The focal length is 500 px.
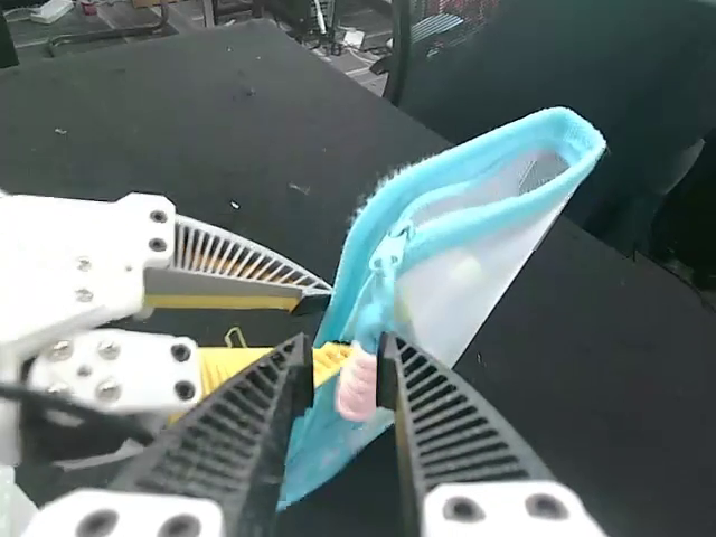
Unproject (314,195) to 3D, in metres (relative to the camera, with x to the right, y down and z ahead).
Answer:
(-0.047, -0.066, 0.454)

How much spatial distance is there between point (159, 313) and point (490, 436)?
1.000 feet

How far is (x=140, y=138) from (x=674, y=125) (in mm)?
609

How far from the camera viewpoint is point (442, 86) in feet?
2.431

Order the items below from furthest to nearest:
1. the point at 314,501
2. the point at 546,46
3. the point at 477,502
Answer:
1. the point at 546,46
2. the point at 314,501
3. the point at 477,502

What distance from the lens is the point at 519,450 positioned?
0.093m

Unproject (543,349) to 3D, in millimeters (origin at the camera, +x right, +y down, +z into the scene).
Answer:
(130, 60, 375)

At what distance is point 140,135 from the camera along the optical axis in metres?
0.475

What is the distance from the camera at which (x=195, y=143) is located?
1.569 ft

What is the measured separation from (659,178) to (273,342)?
0.612m

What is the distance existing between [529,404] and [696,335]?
171 mm

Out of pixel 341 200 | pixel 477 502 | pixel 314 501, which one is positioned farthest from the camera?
pixel 341 200

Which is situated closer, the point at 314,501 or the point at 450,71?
the point at 314,501

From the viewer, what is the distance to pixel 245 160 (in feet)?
1.552

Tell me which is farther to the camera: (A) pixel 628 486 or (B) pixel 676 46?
(B) pixel 676 46

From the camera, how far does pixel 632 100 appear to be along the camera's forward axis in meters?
0.603

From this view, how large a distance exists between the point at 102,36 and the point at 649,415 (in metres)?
2.181

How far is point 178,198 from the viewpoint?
429 mm

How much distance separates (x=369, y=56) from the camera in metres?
2.105

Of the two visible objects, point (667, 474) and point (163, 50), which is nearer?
point (667, 474)

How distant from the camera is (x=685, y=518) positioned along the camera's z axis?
0.307 metres

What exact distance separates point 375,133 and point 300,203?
13.5 centimetres

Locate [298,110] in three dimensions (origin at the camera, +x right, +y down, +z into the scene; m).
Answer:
(-0.074, -0.169, 0.537)
